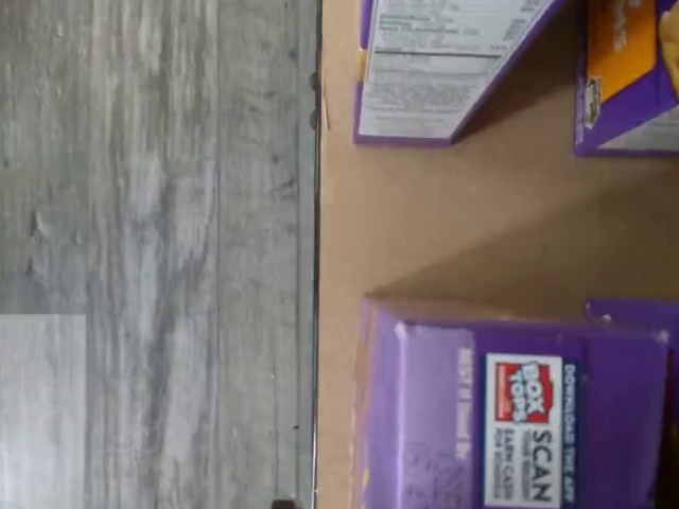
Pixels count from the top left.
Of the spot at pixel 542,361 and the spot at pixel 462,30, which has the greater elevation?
the spot at pixel 542,361

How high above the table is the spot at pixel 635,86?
6.5 centimetres

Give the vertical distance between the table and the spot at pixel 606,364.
19.9 centimetres

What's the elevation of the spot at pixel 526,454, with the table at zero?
20.1 centimetres

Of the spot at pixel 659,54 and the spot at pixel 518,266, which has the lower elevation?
the spot at pixel 518,266

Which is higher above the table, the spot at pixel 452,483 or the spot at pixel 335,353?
the spot at pixel 452,483

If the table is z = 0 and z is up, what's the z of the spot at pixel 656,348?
19.8 centimetres

